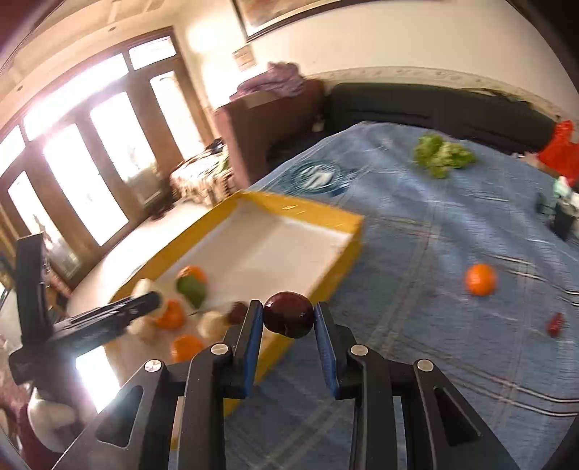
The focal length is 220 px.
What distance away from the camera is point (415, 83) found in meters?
1.016

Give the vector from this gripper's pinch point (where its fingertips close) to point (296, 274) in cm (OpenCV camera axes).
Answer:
(1.0, -0.7, 12.9)

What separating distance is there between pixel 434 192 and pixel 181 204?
8.998 feet

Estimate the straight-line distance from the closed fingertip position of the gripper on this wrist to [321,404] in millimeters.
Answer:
99

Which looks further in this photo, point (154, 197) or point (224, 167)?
point (154, 197)

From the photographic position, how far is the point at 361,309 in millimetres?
207

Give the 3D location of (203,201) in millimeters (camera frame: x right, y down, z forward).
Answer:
(-821, -478, 2077)

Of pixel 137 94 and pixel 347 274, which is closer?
pixel 347 274

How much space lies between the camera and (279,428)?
5.56 inches

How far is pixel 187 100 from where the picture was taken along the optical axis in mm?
2450

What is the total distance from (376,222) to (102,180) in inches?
122.78

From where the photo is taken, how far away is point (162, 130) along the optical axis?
2368mm

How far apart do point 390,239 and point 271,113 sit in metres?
1.344

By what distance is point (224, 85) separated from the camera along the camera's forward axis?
218.3 centimetres

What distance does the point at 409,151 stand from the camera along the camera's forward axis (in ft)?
1.379

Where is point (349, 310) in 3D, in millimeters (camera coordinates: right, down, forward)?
(63, 61, 212)

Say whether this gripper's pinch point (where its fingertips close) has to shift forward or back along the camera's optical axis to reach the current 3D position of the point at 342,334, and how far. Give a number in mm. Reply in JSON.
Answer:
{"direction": "back", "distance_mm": 41}

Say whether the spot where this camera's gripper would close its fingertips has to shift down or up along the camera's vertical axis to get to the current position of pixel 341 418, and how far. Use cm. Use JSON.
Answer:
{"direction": "down", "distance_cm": 10.0}

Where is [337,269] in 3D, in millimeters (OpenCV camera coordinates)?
(52, 21, 220)

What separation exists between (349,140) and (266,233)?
374 mm

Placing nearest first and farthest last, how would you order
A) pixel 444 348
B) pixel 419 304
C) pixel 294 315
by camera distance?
1. pixel 294 315
2. pixel 444 348
3. pixel 419 304

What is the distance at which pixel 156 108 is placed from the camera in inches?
85.44

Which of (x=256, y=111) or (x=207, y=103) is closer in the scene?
(x=256, y=111)

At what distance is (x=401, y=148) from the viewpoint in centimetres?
43.6

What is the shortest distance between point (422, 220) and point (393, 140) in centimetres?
33.1

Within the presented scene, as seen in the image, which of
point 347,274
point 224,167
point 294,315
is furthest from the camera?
point 224,167

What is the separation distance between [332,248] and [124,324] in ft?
0.785
